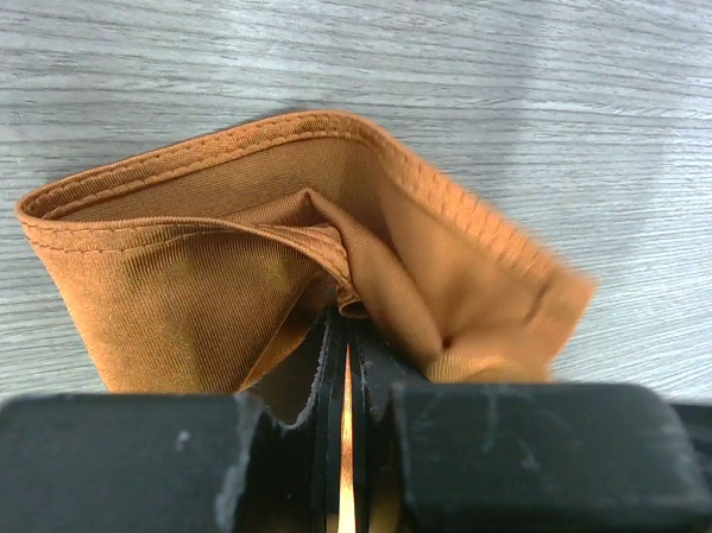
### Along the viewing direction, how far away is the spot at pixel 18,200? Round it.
Close to 0.11 metres.

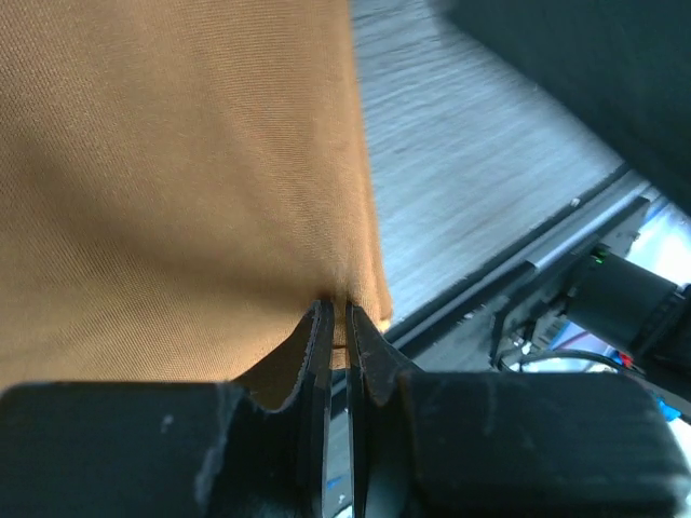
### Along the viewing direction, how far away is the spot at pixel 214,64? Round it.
Close to 0.10 metres.

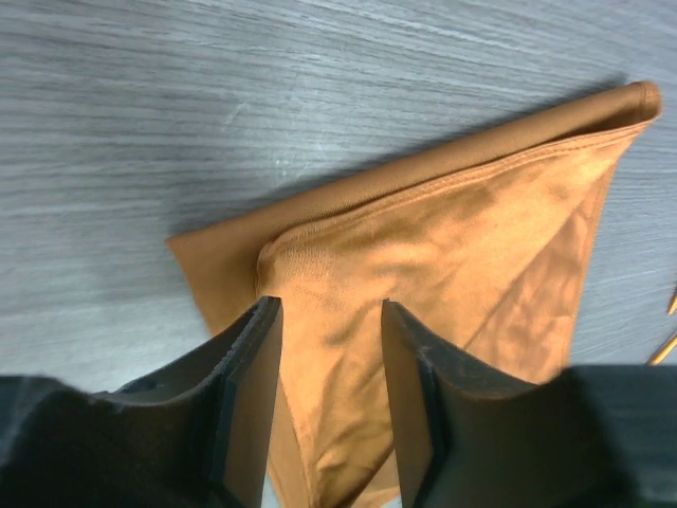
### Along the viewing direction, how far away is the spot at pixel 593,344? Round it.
Close to 0.35 metres.

